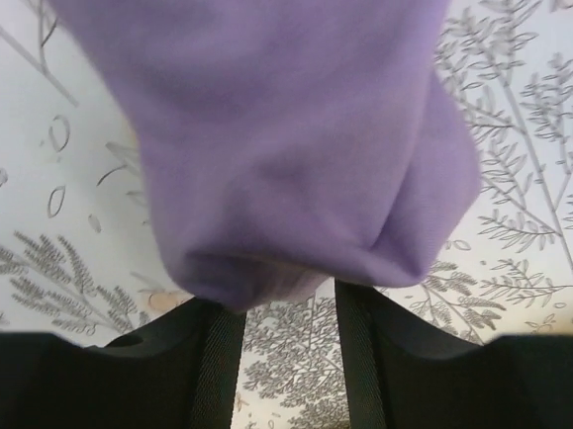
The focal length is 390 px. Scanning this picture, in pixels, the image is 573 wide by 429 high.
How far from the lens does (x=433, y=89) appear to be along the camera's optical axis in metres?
0.119

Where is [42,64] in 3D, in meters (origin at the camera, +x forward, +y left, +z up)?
(0.106, 0.066, 0.041)

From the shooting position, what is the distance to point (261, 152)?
10.9 cm

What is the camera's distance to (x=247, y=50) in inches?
4.02

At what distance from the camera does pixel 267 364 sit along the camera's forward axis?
0.186m

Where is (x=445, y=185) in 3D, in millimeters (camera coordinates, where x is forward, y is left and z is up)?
(127, -52, 10)

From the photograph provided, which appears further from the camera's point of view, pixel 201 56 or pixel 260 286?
pixel 260 286

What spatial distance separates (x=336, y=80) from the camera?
107mm

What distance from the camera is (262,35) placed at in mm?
101

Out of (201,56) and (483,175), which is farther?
(483,175)

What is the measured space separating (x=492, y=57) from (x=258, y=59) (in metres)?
0.072

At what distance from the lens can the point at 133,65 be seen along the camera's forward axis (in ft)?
0.340

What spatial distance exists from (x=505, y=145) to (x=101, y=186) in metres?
0.138

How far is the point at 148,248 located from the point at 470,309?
0.146 meters

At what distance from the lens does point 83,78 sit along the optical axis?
109mm

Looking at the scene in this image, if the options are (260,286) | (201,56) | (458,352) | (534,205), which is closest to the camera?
(458,352)

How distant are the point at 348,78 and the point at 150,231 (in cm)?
8.4

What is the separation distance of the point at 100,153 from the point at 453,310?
161mm

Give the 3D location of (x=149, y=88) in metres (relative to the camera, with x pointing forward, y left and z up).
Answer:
(0.107, 0.037, 0.034)

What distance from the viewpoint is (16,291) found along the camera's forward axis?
0.480ft

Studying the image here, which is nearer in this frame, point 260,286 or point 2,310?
point 260,286

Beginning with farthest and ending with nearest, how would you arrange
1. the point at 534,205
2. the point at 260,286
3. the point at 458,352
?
the point at 534,205, the point at 260,286, the point at 458,352

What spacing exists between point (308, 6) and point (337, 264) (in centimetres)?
7.1
